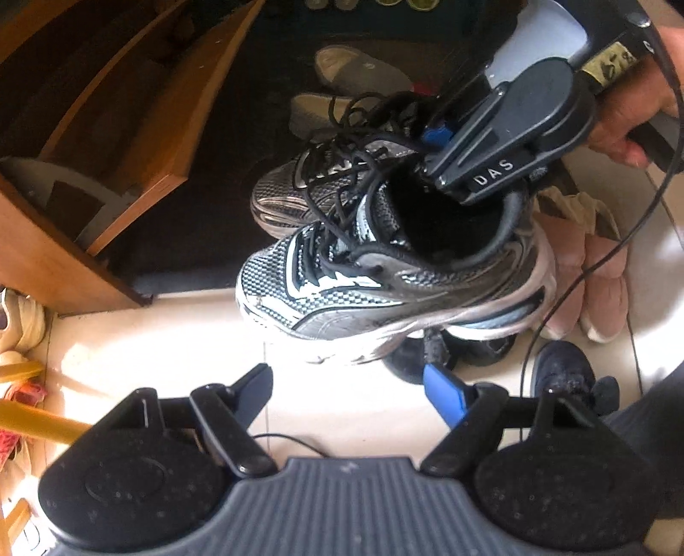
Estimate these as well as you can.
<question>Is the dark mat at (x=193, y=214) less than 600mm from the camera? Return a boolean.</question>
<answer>true</answer>
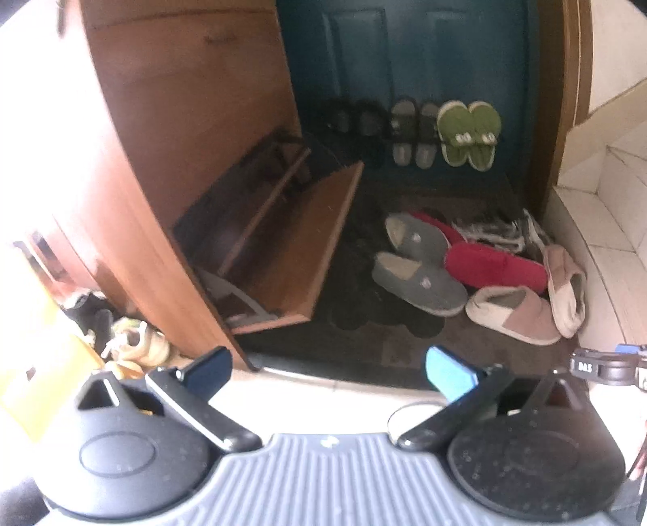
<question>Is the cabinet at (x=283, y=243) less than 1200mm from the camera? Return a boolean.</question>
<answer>true</answer>
